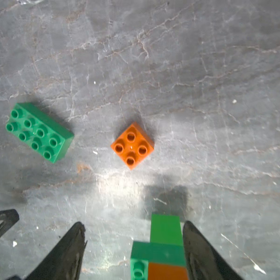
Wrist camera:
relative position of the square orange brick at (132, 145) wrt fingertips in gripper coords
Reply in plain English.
The move is 0.002 m left, 0.016 m up and 0.071 m forward.
